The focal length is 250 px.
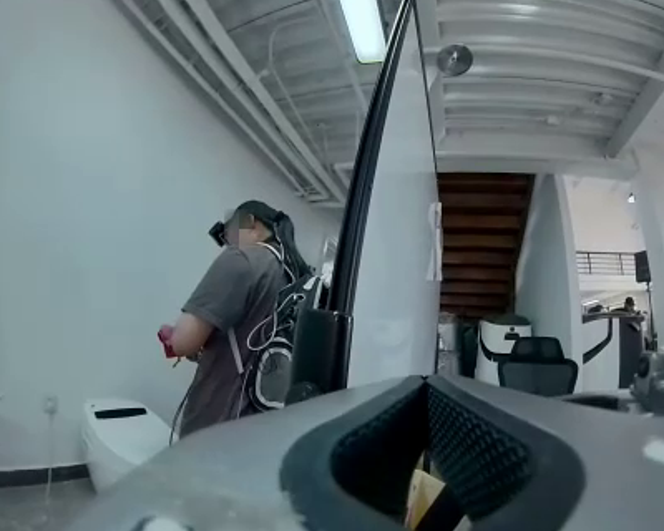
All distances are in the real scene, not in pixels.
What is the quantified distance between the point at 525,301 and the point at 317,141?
2.924 m

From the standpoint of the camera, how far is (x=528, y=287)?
88.07 inches

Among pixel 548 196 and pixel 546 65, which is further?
pixel 548 196

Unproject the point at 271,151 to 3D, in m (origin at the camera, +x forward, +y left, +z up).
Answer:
(2.216, 0.586, 1.008)

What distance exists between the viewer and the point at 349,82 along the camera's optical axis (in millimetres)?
1684

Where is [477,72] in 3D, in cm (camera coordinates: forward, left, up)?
(123.1, -90.7, 135.2)

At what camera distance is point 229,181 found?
208.9cm

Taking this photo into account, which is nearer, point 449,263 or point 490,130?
point 490,130

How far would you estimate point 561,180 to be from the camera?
60.45 inches

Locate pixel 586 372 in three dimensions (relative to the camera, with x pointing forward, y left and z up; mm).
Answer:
(1244, -1914, -936)

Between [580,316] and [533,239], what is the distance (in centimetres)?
114.7

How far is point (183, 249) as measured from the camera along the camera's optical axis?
1.792 meters

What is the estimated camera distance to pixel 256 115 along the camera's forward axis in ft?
5.888

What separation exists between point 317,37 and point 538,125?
6.127 feet

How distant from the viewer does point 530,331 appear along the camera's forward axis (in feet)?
6.406

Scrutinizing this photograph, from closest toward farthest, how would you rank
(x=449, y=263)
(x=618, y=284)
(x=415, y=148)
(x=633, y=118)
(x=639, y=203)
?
(x=415, y=148)
(x=633, y=118)
(x=639, y=203)
(x=449, y=263)
(x=618, y=284)

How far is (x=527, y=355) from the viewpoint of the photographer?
1.241 meters

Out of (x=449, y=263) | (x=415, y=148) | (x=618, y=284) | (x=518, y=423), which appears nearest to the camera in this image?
(x=518, y=423)

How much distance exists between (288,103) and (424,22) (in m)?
1.375

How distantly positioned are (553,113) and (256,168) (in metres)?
2.642

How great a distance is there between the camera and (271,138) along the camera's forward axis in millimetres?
2024

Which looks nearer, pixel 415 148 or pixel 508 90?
pixel 415 148

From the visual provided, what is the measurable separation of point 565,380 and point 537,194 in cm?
184.7
